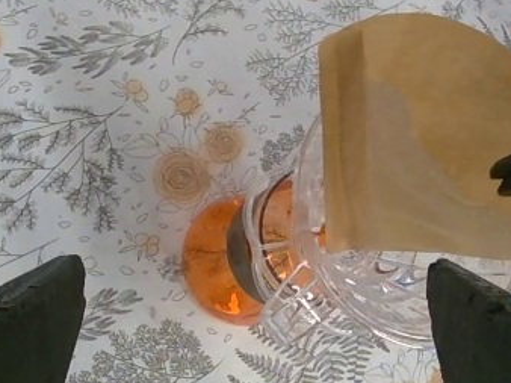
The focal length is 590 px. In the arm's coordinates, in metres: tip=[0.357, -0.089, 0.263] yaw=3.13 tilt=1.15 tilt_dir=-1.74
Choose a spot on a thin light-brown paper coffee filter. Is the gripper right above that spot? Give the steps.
Thin light-brown paper coffee filter: pixel (427, 100)
Where the gripper would land: (122, 320)
Offset right in the image: about 0.068 m
Offset up in the image: about 0.066 m
Image right, in the arm's axes = (cos(yaw), sin(yaw)) = (cos(3.13), sin(3.13)) = (-1.000, 0.012)
Image up, in the arm's axes = (-sin(yaw), cos(yaw)) = (-0.012, -1.000)
Move = offset right * image right + offset up * image up = 0.068 * (-1.000, 0.012) + 0.066 * (-0.012, -1.000) = (-0.069, -0.065) m
New position = tip + move = (0.357, -0.089) + (-0.069, -0.065) = (0.288, -0.154) m
Distance to move = sqrt((-0.069)^2 + (-0.065)^2) = 0.095 m
Lined up (within 0.02 m)? 0.095 >= 0.02, so no
